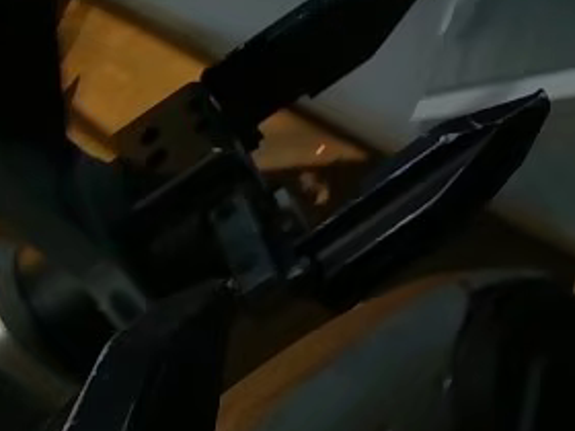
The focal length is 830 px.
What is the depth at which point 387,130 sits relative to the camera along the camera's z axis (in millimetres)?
418

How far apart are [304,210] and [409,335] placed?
13.9 cm

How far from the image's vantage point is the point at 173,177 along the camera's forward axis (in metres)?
0.207

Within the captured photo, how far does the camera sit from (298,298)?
186 mm

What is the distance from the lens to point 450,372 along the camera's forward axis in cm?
33.1

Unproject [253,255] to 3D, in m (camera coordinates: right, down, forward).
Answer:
(-0.007, 0.009, 0.189)

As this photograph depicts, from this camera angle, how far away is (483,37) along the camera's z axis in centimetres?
43.8

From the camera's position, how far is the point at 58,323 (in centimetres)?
21.2

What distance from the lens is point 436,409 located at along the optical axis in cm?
32.4

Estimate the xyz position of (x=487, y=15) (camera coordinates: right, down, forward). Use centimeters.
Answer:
(10.8, -10.8, 43.6)

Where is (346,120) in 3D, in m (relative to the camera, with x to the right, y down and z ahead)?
(0.029, -0.047, 0.409)

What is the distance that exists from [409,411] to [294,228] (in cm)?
14.4

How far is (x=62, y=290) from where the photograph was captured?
21.1cm

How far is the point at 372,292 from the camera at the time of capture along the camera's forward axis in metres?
0.188
